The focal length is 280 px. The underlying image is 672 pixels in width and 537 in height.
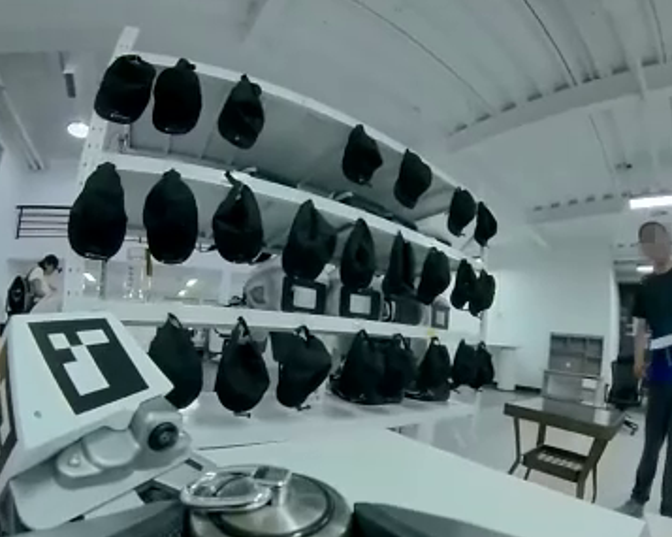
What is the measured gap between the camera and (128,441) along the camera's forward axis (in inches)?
3.55

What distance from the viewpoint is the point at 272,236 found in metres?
1.248

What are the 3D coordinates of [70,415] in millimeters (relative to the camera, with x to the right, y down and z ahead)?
(-101, 50, 69)

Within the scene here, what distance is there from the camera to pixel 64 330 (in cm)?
9.5

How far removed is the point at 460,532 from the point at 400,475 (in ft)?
1.172

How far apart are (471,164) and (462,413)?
2521 millimetres

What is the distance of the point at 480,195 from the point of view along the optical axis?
3495 mm

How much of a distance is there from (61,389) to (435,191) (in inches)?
69.80

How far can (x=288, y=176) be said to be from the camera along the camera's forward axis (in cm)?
157.1

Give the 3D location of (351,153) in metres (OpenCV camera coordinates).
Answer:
(0.063, -0.433, 1.111)

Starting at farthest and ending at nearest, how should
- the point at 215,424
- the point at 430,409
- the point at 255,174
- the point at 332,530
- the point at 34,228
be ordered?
the point at 34,228 → the point at 430,409 → the point at 255,174 → the point at 215,424 → the point at 332,530

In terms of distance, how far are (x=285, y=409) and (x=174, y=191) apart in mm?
810

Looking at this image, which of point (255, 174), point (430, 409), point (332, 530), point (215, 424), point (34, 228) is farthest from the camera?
point (34, 228)

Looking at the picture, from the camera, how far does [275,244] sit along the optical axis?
4.389ft

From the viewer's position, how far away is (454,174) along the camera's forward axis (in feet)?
10.383

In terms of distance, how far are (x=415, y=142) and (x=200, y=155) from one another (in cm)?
206.4

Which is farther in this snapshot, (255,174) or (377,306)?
(377,306)

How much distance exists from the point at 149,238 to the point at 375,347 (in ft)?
2.605

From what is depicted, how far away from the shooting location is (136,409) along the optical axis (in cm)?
10.0

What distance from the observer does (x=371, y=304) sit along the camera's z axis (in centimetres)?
129.4

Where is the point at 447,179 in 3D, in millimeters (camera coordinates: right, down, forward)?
(578, -474, 1537)

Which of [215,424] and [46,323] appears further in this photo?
[215,424]

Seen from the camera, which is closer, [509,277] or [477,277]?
[477,277]
